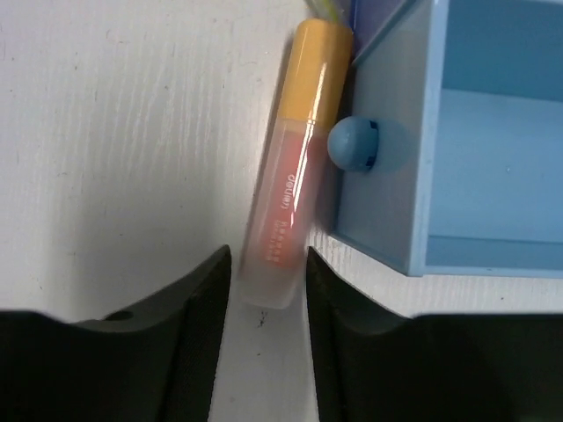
**Give me the range from the camera to the spot at [456, 133].**
The depth is 15.7 cm.

**How far into the scene is the spot at [6, 223], counting from the camera?**
Roughly 13.8 cm.

**The spot at [546, 110] — depth?**
Its depth is about 16.2 cm.

**How distant is the spot at [171, 106] from the spot at [65, 287]?**
The distance is about 8.7 cm.

**Range to the spot at [171, 106]?**
That's 14.3 cm.

**The spot at [65, 287] — depth?**
It's 14.3 cm away.

**Checking: how far is the spot at [318, 38] from my camera right now?**
13.0 cm from the camera.

**So how far away from us is the spot at [126, 185] in this picture?**
Looks like 14.3 cm.

